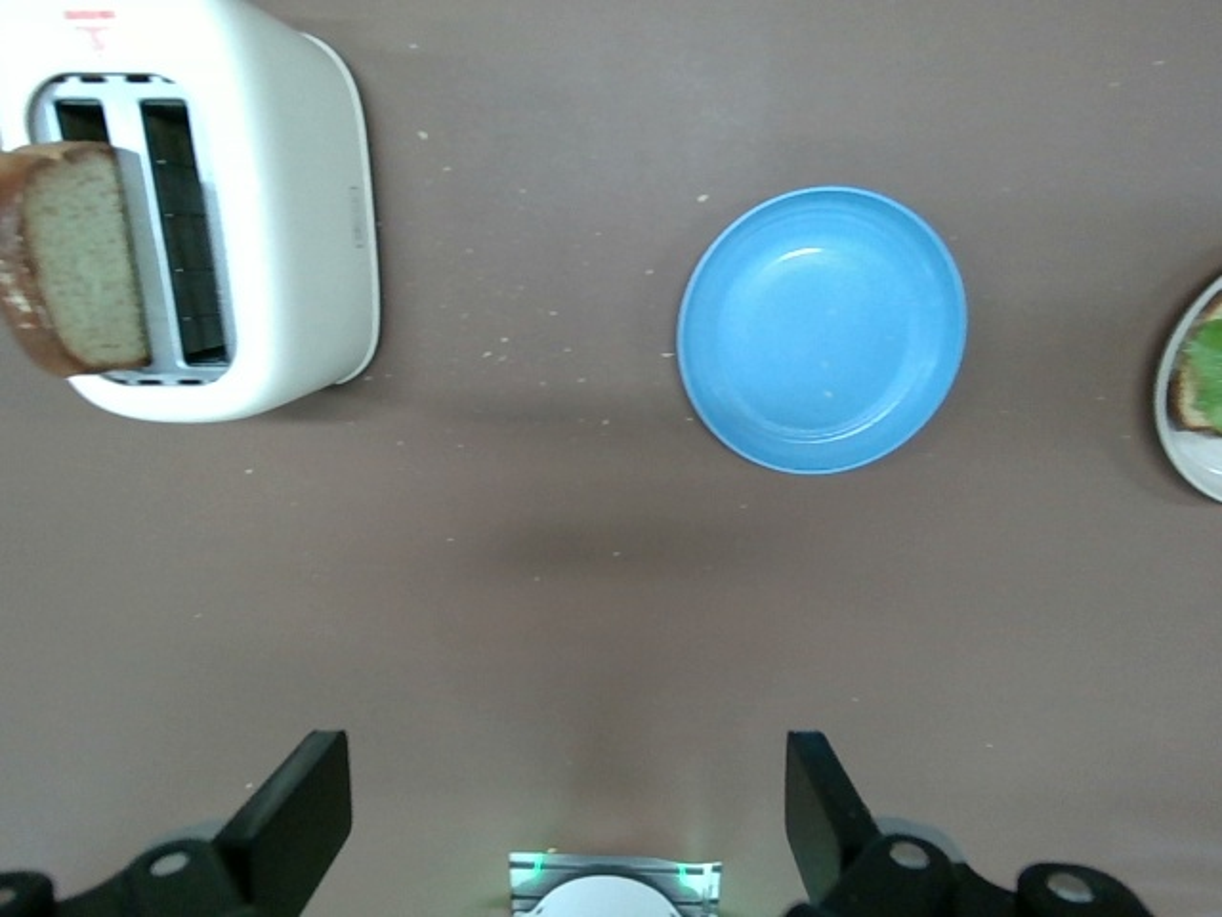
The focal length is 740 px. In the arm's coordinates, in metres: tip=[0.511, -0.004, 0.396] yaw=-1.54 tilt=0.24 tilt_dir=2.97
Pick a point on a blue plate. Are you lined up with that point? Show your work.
Blue plate: pixel (825, 306)
Spot straight below the gripper: (627, 377)
Error right in the image ~ 0.142 m
Error up in the image ~ 0.049 m
Image right, in the arm's axes = (cos(yaw), sin(yaw)) = (cos(-1.54), sin(-1.54)) = (0.031, -1.000)
Image up, in the arm's axes = (-sin(yaw), cos(yaw)) = (1.000, 0.031)
Move = error right * image right + error up * image up = 0.142 * (0.031, -1.000) + 0.049 * (1.000, 0.031) = (0.053, -0.140) m
New position = tip + move = (0.511, -0.004) + (0.053, -0.140) = (0.564, -0.144) m
Length of the move = sqrt(0.053**2 + (-0.140)**2) = 0.150 m
Lined up (within 0.02 m)? 0.150 >= 0.02, so no
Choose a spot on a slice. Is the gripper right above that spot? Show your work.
Slice: pixel (69, 291)
Spot straight below the gripper: (627, 377)
Error right in the image ~ -0.247 m
Error up in the image ~ 0.087 m
Image right, in the arm's axes = (cos(yaw), sin(yaw)) = (cos(-1.54), sin(-1.54)) = (0.031, -1.000)
Image up, in the arm's axes = (-sin(yaw), cos(yaw)) = (1.000, 0.031)
Move = error right * image right + error up * image up = -0.247 * (0.031, -1.000) + 0.087 * (1.000, 0.031) = (0.079, 0.250) m
New position = tip + move = (0.511, -0.004) + (0.079, 0.250) = (0.590, 0.246) m
Length of the move = sqrt(0.079**2 + 0.250**2) = 0.262 m
Lined up (within 0.02 m)? 0.262 >= 0.02, so no
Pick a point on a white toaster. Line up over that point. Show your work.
White toaster: pixel (226, 109)
Spot straight below the gripper: (627, 377)
Error right in the image ~ -0.186 m
Error up in the image ~ 0.167 m
Image right, in the arm's axes = (cos(yaw), sin(yaw)) = (cos(-1.54), sin(-1.54)) = (0.031, -1.000)
Image up, in the arm's axes = (-sin(yaw), cos(yaw)) = (1.000, 0.031)
Move = error right * image right + error up * image up = -0.186 * (0.031, -1.000) + 0.167 * (1.000, 0.031) = (0.161, 0.191) m
New position = tip + move = (0.511, -0.004) + (0.161, 0.191) = (0.672, 0.187) m
Length of the move = sqrt(0.161**2 + 0.191**2) = 0.250 m
Lined up to begin with (within 0.02 m)? 0.250 >= 0.02, so no
